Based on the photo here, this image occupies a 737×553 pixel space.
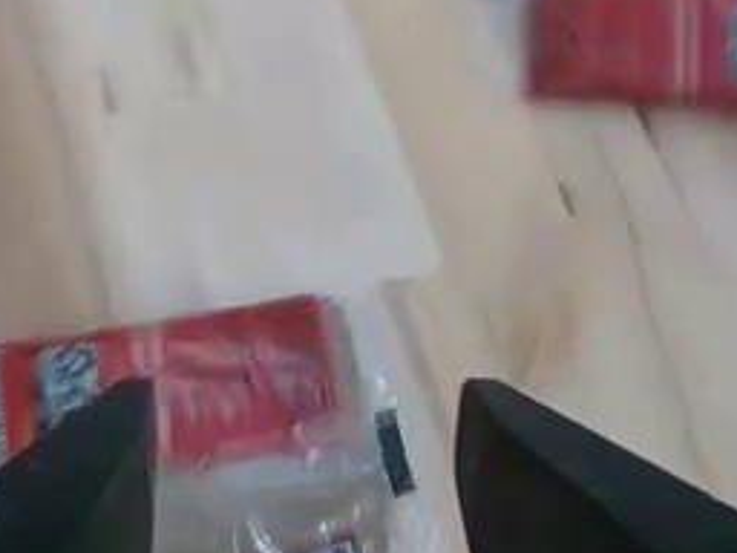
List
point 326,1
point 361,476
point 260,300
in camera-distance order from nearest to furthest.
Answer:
point 361,476 < point 260,300 < point 326,1

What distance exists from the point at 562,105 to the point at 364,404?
122 mm

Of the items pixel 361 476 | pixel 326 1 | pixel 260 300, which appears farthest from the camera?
pixel 326 1

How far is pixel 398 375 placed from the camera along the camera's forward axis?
26.6 centimetres

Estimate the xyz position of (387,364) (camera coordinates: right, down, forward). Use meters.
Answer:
(0.004, 0.024, 0.266)

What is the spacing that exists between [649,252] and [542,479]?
0.224 meters

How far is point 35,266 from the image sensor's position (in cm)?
25.0

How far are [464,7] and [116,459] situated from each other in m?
0.255

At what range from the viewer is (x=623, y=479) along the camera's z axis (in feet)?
0.271

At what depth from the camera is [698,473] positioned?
10.98 inches

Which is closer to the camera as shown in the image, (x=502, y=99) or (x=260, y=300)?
(x=260, y=300)

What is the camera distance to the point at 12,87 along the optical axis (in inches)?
10.36

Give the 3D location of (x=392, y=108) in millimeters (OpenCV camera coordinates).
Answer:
(6, -52, 290)

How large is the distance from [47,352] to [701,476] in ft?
0.602

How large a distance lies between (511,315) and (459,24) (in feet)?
0.314

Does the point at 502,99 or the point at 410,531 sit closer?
the point at 410,531

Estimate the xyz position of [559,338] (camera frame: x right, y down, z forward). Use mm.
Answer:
(54, 18, 281)

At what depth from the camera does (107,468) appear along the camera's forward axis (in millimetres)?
78

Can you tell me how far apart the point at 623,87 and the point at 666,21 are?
0.025 metres

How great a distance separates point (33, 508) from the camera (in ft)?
0.228

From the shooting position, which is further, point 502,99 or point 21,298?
point 502,99

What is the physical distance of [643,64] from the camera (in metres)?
0.303

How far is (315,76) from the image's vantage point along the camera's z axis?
288 millimetres
